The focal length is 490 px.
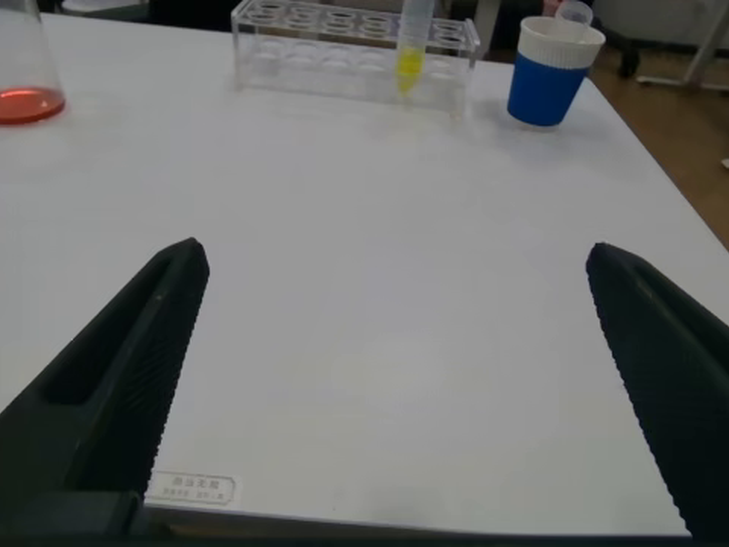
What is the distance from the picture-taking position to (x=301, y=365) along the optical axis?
0.871ft

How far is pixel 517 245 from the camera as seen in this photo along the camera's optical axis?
1.185 feet

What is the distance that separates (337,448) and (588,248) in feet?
0.810

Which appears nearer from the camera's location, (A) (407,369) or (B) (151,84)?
(A) (407,369)

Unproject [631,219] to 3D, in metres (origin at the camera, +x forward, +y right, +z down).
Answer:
(0.401, 0.217, -0.044)

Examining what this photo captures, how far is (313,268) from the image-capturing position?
324 millimetres

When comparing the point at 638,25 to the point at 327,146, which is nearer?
the point at 327,146

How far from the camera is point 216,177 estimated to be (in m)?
0.390

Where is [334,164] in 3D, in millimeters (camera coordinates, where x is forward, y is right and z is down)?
(420, -25, -92)

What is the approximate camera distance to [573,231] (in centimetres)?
38.1

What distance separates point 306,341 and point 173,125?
0.277 meters

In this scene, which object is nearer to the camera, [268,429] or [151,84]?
[268,429]

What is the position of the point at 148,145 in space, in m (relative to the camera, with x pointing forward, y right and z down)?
(0.417, -0.184, -0.109)

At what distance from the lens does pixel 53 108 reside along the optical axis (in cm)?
43.2

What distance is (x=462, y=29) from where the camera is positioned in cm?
52.6

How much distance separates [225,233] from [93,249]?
0.084 metres

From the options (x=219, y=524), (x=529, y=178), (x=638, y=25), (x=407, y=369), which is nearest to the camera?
(x=219, y=524)

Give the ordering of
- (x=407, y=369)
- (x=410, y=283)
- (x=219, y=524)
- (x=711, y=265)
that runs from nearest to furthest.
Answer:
(x=219, y=524) → (x=407, y=369) → (x=410, y=283) → (x=711, y=265)

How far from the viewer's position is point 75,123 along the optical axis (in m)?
0.431

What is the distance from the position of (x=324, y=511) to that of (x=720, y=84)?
3.606m

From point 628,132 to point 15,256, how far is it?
556mm

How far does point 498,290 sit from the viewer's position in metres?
0.325

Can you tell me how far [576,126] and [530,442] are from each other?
388 mm
